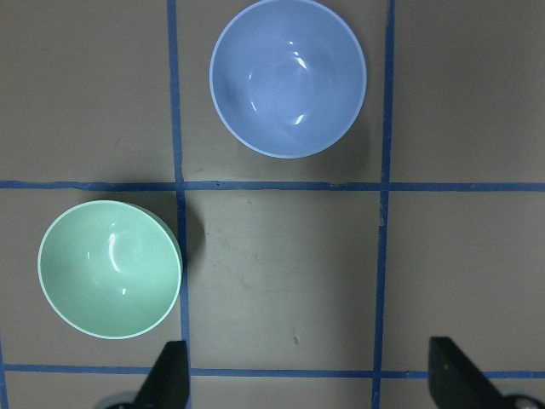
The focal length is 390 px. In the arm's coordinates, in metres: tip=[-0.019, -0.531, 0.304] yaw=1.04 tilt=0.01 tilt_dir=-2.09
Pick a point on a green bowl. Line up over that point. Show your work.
Green bowl: pixel (111, 257)
Where the gripper would land: (288, 224)
Error right in the image ≈ -0.213 m
Error up in the image ≈ -0.034 m
Image right, in the arm's axes = (cos(yaw), sin(yaw)) = (cos(1.04), sin(1.04)) = (0.506, 0.862)
Image up, in the arm's axes = (-sin(yaw), cos(yaw)) = (-0.862, 0.506)
Move = error right · image right + error up · image up = -0.213 · (0.506, 0.862) + (-0.034) · (-0.862, 0.506) = (-0.078, -0.201) m
Target = tip + move = (-0.019, -0.531) + (-0.078, -0.201) = (-0.097, -0.732) m
Length of the move = √((-0.078)² + (-0.201)²) = 0.216 m
Lined up already (within 0.02 m)? 0.216 ≥ 0.02, so no
